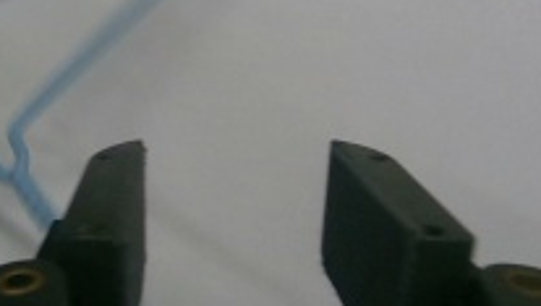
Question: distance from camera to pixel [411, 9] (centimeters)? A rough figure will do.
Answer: 23 centimeters

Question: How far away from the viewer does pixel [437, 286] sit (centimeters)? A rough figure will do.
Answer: 8 centimeters

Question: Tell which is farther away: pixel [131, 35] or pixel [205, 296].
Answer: pixel [131, 35]

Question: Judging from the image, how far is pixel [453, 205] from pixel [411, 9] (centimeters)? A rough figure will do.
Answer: 8 centimeters

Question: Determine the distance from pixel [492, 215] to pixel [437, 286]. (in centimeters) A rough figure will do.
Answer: 12 centimeters

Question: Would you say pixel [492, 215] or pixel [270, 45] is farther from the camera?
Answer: pixel [270, 45]

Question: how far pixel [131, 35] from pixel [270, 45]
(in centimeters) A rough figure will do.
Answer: 5 centimeters

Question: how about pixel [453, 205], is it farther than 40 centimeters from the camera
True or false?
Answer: false

